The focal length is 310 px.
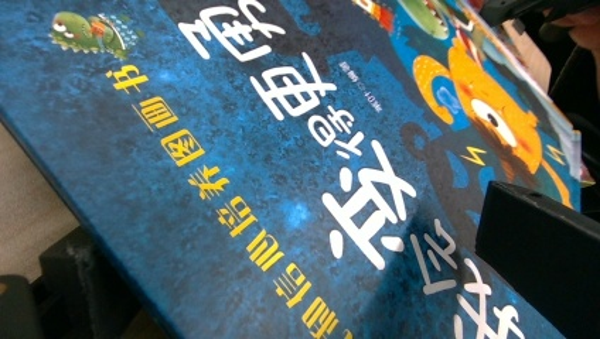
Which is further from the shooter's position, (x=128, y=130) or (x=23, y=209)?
(x=23, y=209)

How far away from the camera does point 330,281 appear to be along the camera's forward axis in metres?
0.068

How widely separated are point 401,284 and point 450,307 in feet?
0.058

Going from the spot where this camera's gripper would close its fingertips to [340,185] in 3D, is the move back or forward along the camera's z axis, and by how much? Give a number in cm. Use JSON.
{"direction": "back", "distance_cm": 3.1}

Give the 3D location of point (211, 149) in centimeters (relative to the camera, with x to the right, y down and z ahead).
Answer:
(-2.0, -0.5, 6.9)

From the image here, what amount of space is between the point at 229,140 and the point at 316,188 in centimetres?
2.4

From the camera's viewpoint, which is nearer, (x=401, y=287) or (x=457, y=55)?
(x=401, y=287)

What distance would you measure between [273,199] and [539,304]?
0.216ft

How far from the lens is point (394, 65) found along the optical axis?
0.429 ft

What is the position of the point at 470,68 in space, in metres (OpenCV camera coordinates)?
(0.100, -0.060, 0.180)

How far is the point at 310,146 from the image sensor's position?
8.4 cm

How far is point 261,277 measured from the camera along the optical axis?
0.201 feet

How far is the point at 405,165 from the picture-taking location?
10.0 centimetres

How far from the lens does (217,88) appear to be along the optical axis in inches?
3.05

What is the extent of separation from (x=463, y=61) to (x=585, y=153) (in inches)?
12.90

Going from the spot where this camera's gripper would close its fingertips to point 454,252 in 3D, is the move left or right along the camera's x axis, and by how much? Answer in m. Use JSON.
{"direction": "right", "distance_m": 0.037}

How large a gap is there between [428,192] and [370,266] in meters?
0.038

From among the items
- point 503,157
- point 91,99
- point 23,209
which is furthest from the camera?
point 503,157

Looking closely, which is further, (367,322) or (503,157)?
(503,157)

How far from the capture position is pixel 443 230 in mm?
94

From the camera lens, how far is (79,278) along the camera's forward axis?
53 millimetres

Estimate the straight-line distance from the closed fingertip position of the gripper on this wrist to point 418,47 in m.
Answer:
0.098

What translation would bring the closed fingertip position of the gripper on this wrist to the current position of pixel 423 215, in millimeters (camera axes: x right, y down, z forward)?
(28, 6, -20)

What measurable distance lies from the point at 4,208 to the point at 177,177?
6.2cm

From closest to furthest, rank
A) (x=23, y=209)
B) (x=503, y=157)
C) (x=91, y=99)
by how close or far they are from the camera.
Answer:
(x=91, y=99) → (x=23, y=209) → (x=503, y=157)

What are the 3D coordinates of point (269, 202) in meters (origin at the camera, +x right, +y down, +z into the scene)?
(-0.007, 0.007, 0.070)

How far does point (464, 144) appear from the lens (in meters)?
0.130
